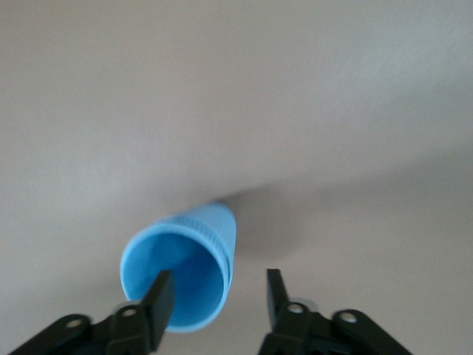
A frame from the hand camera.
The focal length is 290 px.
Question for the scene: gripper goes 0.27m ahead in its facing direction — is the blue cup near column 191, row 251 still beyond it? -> no
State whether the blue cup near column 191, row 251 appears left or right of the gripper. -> left
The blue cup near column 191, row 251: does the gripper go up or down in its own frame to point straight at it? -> down
